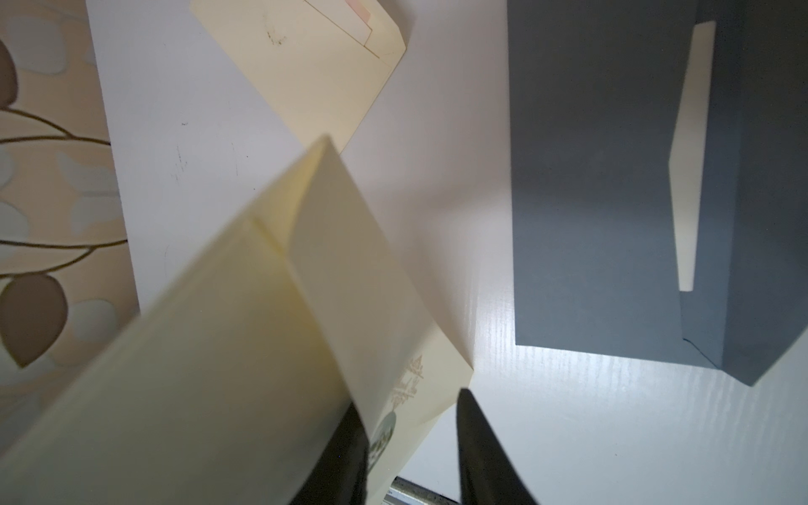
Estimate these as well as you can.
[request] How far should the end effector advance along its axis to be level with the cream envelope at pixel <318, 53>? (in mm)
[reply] Roughly 212 mm.
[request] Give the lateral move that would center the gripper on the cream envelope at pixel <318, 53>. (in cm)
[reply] 7.9 cm left.
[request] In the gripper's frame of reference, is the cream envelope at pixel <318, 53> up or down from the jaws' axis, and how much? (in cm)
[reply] 11.8 cm up.
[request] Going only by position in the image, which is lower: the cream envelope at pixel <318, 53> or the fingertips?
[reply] The fingertips.
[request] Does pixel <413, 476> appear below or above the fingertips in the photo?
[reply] Below.
